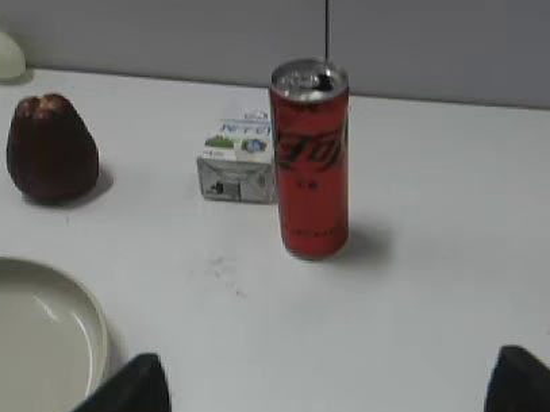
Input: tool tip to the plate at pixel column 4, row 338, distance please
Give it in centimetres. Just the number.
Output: 41.0
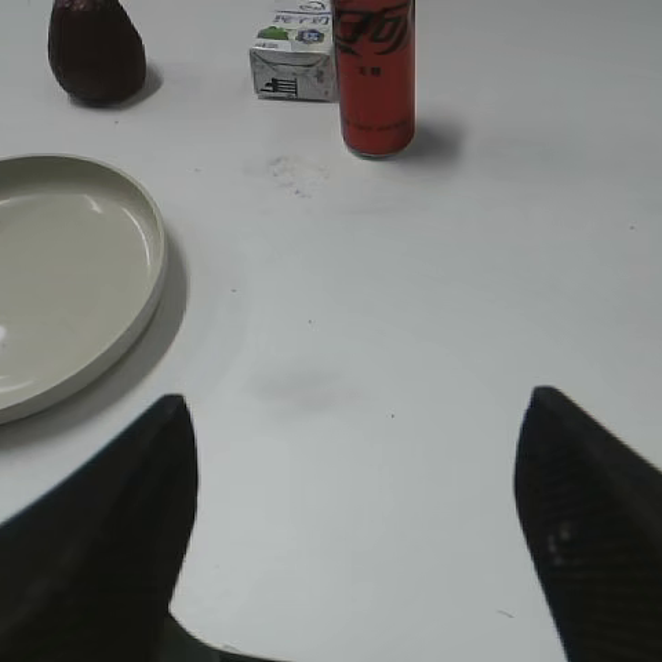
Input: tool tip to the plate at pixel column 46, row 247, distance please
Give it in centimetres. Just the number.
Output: 39.9
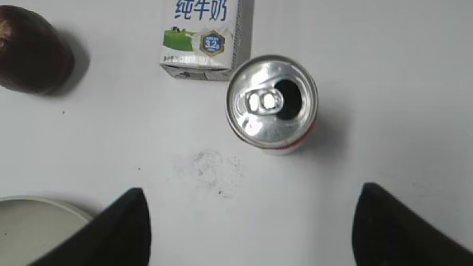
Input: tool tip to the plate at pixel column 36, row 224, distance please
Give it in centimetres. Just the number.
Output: 32.5
